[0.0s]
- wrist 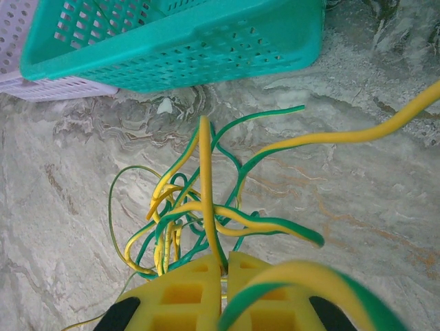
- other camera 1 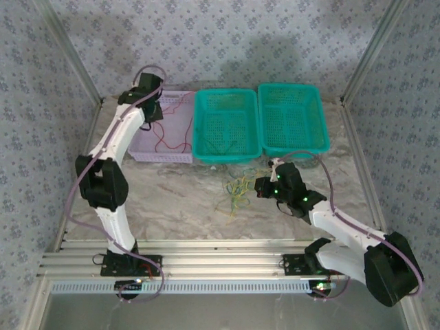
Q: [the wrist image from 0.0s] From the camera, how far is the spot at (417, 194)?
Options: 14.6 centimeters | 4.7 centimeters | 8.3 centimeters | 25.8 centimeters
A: 14.6 centimeters
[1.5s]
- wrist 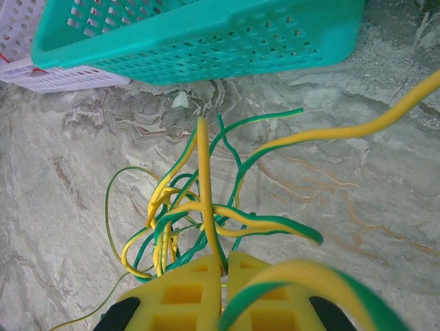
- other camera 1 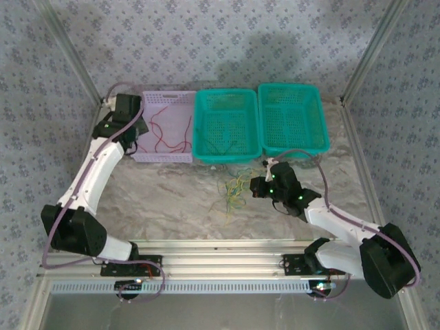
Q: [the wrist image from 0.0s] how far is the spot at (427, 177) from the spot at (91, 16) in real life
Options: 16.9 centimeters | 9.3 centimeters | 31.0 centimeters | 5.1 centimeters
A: 31.0 centimeters
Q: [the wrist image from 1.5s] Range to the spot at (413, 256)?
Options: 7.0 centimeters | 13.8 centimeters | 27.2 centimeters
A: 13.8 centimeters
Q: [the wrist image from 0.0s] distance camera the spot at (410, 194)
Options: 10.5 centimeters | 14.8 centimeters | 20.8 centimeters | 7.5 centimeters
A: 14.8 centimeters
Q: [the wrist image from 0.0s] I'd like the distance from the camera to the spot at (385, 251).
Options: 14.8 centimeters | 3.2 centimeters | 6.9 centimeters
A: 14.8 centimeters
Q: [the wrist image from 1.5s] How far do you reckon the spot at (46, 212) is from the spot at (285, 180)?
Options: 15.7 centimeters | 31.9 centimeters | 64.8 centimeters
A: 31.9 centimeters
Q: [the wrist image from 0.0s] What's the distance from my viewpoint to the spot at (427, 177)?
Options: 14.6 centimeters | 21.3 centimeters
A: 14.6 centimeters
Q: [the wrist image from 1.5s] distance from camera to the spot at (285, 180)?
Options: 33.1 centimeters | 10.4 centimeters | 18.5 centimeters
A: 18.5 centimeters
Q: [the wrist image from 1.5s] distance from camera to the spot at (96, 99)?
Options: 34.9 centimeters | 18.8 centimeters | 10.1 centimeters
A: 34.9 centimeters
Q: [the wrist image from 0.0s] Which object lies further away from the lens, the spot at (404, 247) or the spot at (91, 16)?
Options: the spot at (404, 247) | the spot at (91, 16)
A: the spot at (91, 16)
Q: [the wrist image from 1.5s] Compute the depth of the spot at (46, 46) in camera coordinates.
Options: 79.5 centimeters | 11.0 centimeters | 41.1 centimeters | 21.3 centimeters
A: 21.3 centimeters
